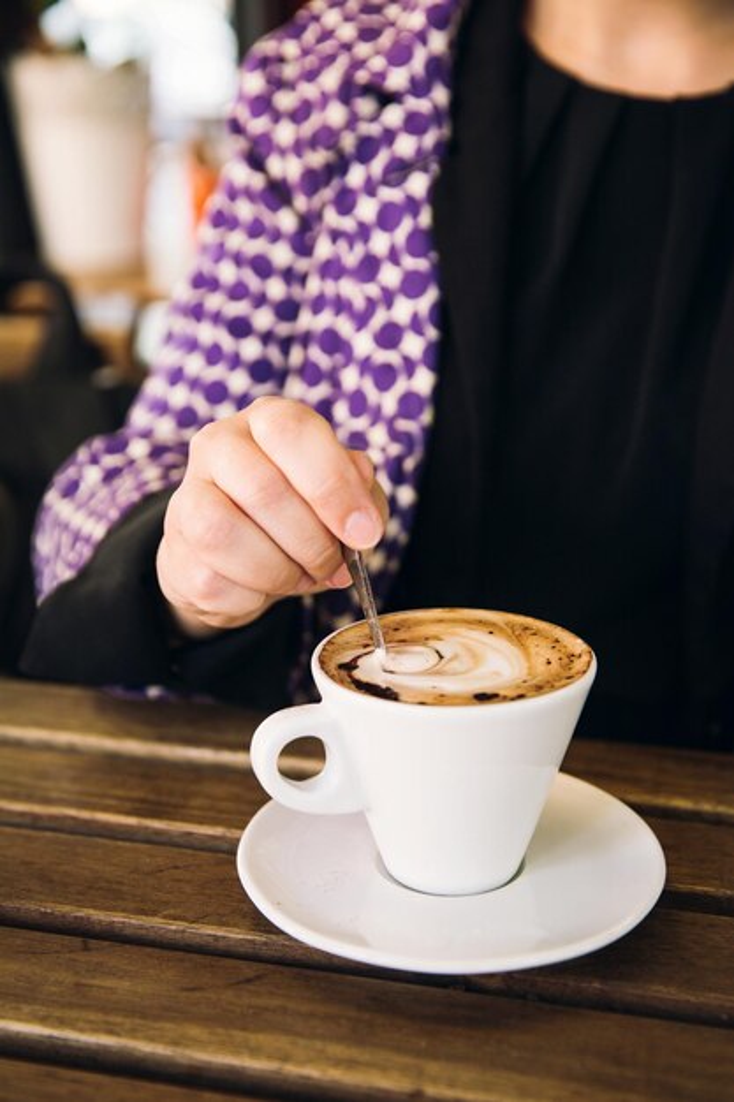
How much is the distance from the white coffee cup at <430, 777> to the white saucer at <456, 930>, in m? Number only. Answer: 0.051
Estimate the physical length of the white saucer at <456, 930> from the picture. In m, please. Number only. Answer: 0.142
